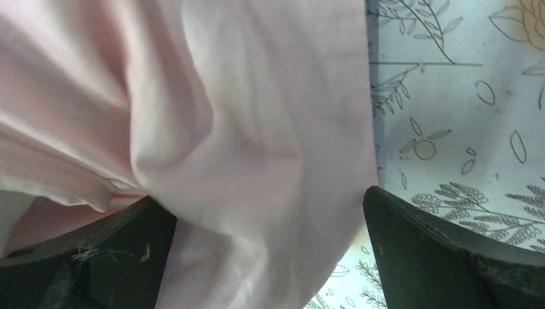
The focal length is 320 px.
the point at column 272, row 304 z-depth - 5.8 inches
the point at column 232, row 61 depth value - 5.3 inches
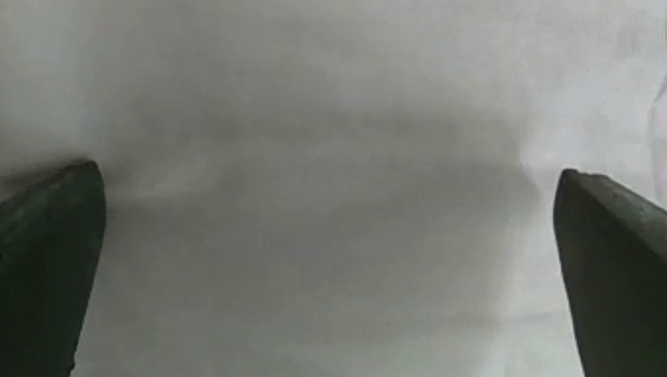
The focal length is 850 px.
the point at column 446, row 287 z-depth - 6.1 inches
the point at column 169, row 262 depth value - 5.5 inches
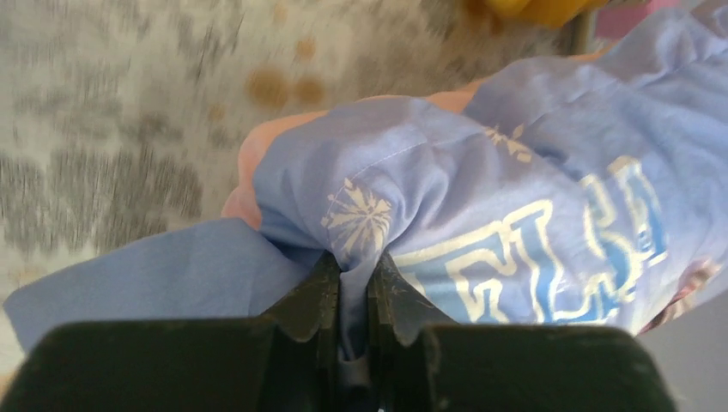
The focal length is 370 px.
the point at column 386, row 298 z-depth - 3.6 inches
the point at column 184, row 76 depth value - 12.0 inches
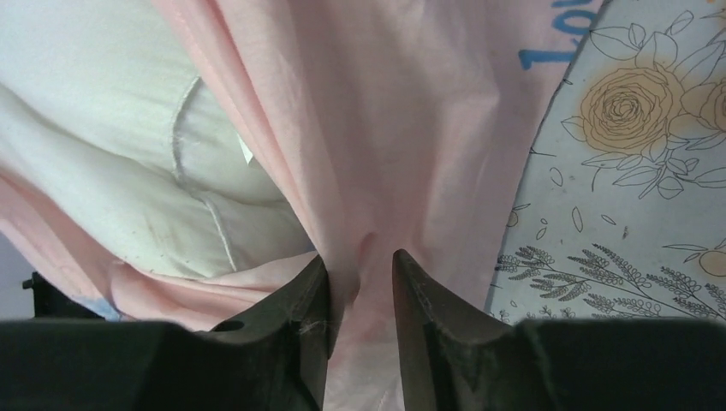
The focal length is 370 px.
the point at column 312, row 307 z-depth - 3.4 inches
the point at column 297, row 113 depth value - 4.7 inches
